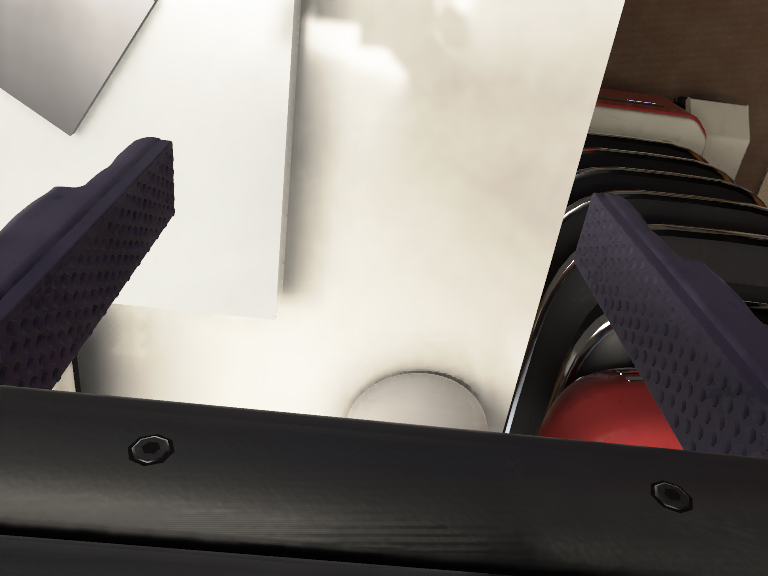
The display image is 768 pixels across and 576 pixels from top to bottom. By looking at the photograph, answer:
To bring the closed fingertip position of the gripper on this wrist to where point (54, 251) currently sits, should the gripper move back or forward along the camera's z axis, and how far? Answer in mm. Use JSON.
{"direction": "back", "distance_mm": 78}

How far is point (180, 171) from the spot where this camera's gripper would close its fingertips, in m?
0.207

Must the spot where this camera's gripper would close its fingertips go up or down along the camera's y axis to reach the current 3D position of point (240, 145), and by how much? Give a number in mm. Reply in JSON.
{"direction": "up", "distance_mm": 53}

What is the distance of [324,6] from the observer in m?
0.370

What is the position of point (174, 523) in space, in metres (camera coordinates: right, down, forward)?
(-0.020, 0.023, 0.063)

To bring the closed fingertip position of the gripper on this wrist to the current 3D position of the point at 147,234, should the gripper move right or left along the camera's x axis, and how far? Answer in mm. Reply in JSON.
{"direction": "left", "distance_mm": 64}

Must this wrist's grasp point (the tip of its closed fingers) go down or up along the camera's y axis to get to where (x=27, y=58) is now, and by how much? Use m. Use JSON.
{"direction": "up", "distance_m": 0.091}

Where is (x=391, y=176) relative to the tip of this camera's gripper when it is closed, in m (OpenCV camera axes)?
(0.005, -0.044, 0.212)

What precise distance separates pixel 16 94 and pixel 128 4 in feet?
0.261

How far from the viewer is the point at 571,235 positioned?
0.781m

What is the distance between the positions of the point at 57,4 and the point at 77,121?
0.190 ft

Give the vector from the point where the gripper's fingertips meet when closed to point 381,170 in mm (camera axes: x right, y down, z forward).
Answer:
(-1, -48, 210)

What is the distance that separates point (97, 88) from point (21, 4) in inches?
1.96

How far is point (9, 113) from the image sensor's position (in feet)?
1.170

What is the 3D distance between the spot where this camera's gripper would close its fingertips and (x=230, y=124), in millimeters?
187

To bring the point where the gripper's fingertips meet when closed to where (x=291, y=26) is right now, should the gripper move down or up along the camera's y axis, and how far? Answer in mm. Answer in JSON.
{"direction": "up", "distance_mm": 107}

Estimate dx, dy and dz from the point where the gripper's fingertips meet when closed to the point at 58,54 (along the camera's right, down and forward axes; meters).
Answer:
(-0.165, -0.092, 0.130)

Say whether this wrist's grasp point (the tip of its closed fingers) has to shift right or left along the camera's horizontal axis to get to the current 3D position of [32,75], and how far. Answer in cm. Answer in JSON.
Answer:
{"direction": "left", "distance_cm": 18.1}

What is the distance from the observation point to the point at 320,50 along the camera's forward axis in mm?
381

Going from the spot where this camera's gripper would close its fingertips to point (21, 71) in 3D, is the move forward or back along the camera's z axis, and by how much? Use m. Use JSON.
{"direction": "forward", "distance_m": 0.134}
